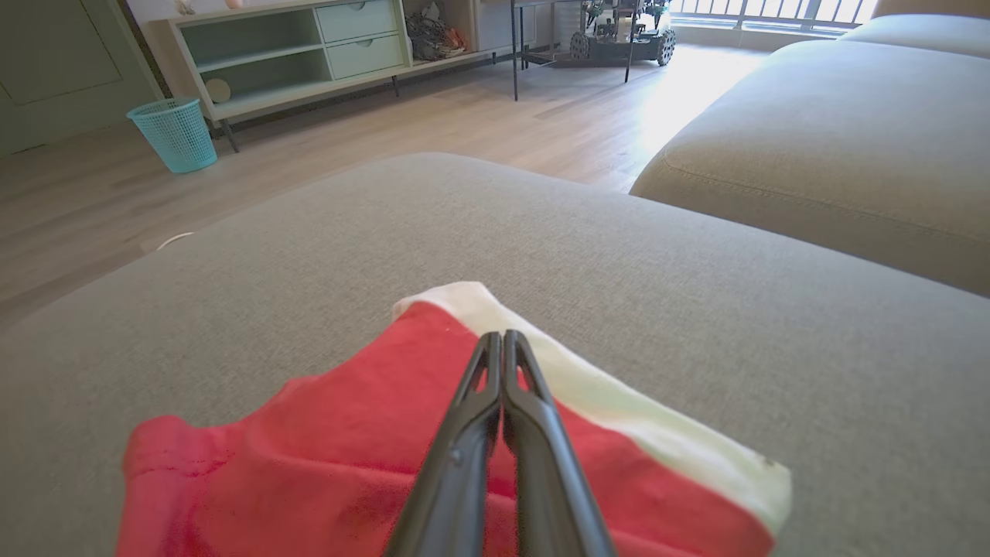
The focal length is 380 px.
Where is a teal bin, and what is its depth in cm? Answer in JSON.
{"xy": [173, 132], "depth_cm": 150.1}
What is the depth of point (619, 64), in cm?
244.5
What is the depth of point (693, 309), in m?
0.213
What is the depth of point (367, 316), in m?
0.228
